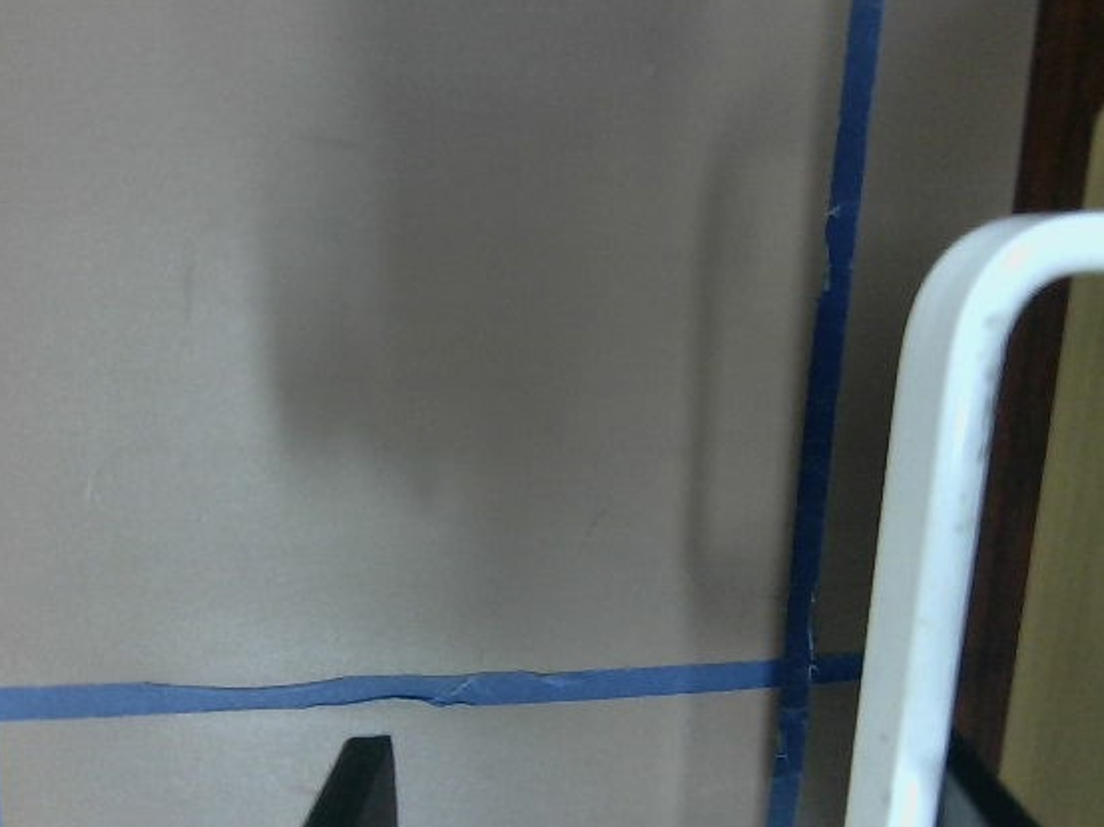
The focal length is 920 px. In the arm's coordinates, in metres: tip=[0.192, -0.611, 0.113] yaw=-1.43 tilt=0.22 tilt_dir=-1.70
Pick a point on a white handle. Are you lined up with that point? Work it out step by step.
White handle: pixel (975, 291)
Going straight down, the gripper lands at: (528, 555)
Gap right in the picture ≈ 0.062 m
Gap up in the picture ≈ 0.078 m
Picture right, in the arm's axes = (cos(yaw), sin(yaw)) = (cos(-1.43), sin(-1.43)) = (0.140, -0.990)
Picture up, in the arm's axes = (-sin(yaw), cos(yaw)) = (0.990, 0.140)
Move = gap right × picture right + gap up × picture up = 0.062 × (0.140, -0.990) + 0.078 × (0.990, 0.140) = (0.086, -0.050) m
Goal = tip + move = (0.192, -0.611) + (0.086, -0.050) = (0.278, -0.661) m
Distance to move = √(0.086² + (-0.050)²) = 0.099 m
Lined up (within 0.02 m)? 0.099 ≥ 0.02, so no
